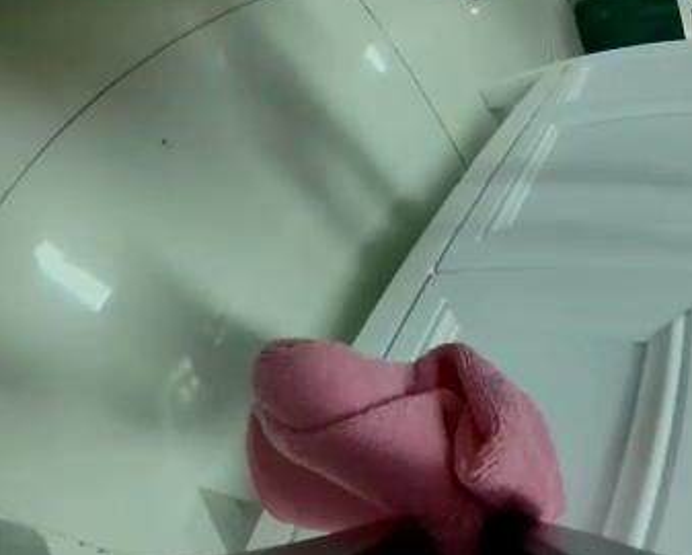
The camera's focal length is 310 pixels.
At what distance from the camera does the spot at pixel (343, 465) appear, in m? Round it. 0.09 m
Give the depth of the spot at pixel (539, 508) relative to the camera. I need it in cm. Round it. 7 cm
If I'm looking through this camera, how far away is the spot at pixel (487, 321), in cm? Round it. 18 cm
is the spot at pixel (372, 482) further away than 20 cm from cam no
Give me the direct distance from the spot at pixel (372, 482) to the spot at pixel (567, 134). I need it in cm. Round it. 41 cm
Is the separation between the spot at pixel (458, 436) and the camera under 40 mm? no
